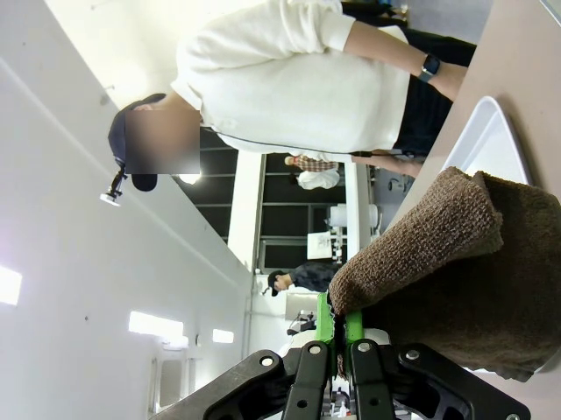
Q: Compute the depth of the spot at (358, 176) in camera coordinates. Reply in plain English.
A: In this image, the depth of the spot at (358, 176) is roughly 7.2 ft.
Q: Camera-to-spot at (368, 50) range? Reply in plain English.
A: The spot at (368, 50) appears at a camera distance of 2.0 ft.
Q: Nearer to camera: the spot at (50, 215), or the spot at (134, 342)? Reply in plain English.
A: Of the spot at (50, 215) and the spot at (134, 342), the lower depth value goes to the spot at (50, 215).
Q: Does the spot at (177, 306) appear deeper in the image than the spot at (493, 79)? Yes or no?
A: Yes.
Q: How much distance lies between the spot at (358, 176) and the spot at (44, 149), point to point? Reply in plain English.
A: The spot at (358, 176) and the spot at (44, 149) sit about 7.0 ft from each other.
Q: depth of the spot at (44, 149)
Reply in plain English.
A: Relative to the camera, the spot at (44, 149) sits at a depth of 5.3 ft.
